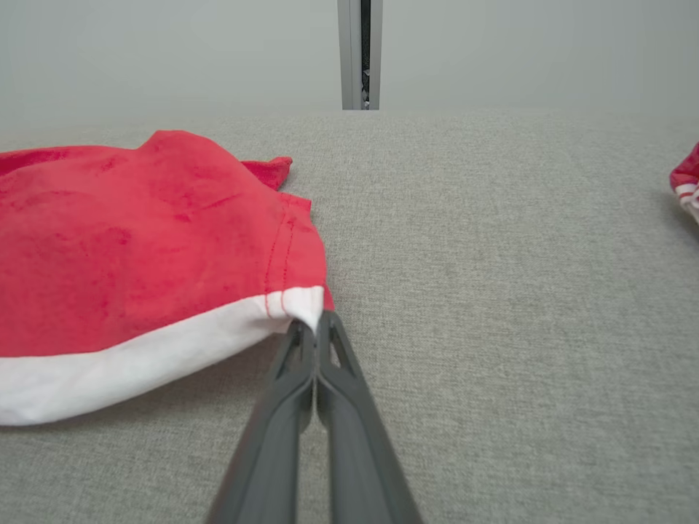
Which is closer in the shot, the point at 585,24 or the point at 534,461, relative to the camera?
the point at 534,461

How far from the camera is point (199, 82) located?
653 millimetres

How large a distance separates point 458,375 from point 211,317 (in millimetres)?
97

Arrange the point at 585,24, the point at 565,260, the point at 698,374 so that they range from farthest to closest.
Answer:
the point at 585,24, the point at 565,260, the point at 698,374

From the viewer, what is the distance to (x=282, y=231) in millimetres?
138

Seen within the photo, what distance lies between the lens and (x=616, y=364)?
0.15 metres

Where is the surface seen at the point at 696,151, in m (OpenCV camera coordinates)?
(0.190, -0.061, 0.214)

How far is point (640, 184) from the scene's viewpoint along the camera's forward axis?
0.24 m

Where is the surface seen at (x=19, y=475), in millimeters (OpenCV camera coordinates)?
(-126, 82, 115)

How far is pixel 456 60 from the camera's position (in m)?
0.62

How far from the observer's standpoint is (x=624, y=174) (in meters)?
0.25

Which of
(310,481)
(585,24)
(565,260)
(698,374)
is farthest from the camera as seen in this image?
(585,24)

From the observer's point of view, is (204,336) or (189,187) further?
(189,187)

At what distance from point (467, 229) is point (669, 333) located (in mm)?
97

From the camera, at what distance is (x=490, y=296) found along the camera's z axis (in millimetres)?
172

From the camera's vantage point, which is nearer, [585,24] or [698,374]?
[698,374]

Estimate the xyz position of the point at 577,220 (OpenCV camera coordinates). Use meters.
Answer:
(0.126, -0.022, 0.214)

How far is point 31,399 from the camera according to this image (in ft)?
0.40

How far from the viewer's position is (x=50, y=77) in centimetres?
65.5

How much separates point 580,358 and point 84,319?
202 mm

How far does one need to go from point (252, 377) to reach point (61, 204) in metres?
0.13

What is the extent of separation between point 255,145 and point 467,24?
461 millimetres

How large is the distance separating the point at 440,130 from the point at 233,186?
217 millimetres
